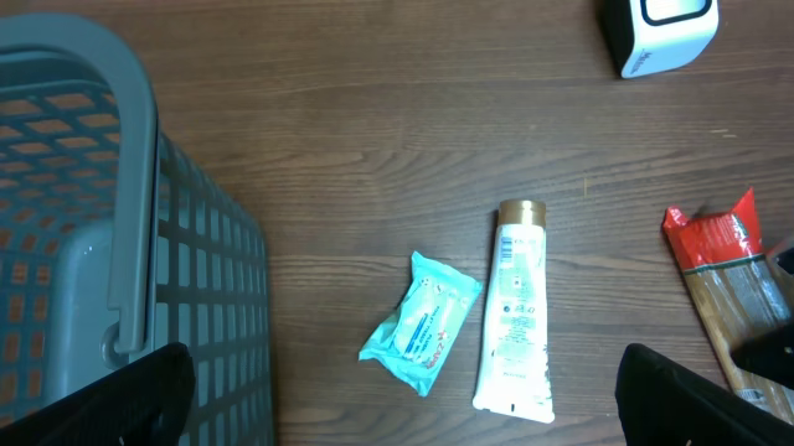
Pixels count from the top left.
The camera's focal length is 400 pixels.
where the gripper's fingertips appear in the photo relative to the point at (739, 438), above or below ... above
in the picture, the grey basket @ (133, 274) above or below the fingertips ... above
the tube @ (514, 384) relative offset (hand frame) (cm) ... 11 to the right, 24 down and 21 forward
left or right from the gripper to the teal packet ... right
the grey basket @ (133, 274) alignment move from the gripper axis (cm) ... 11 to the left and 2 down
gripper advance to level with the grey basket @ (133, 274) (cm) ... 7
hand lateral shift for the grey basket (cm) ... 11 to the left
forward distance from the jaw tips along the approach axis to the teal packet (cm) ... 24
